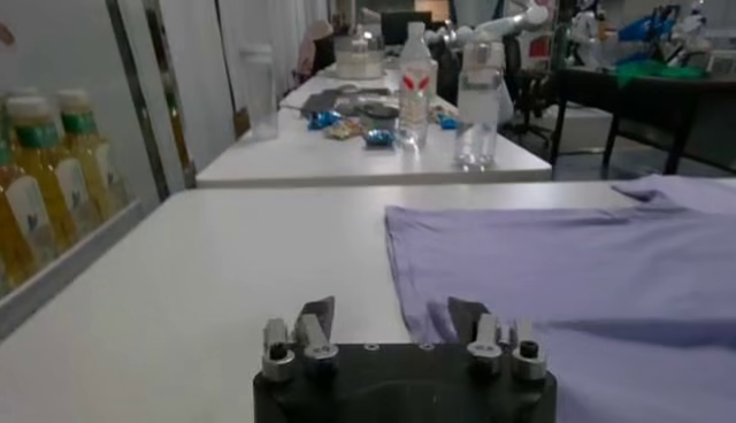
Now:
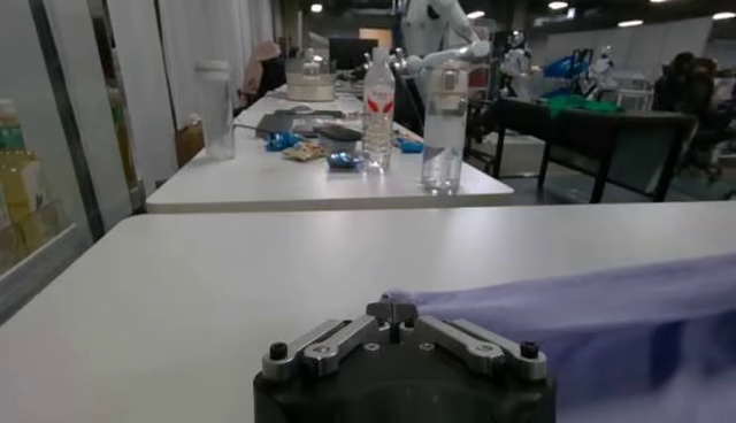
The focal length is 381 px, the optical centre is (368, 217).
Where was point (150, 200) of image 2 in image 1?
[199, 177]
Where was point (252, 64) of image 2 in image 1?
[306, 44]
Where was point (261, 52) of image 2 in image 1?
[314, 31]
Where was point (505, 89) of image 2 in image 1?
[571, 57]
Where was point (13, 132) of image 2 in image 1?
[87, 119]
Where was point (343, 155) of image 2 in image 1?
[378, 133]
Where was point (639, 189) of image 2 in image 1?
[723, 164]
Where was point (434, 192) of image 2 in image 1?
[465, 168]
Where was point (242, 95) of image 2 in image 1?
[296, 76]
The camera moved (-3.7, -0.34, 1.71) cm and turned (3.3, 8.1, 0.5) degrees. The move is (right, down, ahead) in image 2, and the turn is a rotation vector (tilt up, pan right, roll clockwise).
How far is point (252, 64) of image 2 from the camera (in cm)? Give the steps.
In image 1: (306, 44)
Lens distortion: small
Corrected for the turn = (306, 44) rotated by (-3.3, -8.1, -0.5) degrees = (250, 65)
Shift in x = 250 − 252 = -2 px, too small to triangulate
Estimated depth ≈ 416.6 cm
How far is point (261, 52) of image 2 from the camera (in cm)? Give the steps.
In image 1: (314, 31)
Lens distortion: small
Corrected for the turn = (314, 31) rotated by (-3.3, -8.1, -0.5) degrees = (258, 53)
Shift in x = 258 − 261 = -3 px, too small to triangulate
Estimated depth ≈ 413.0 cm
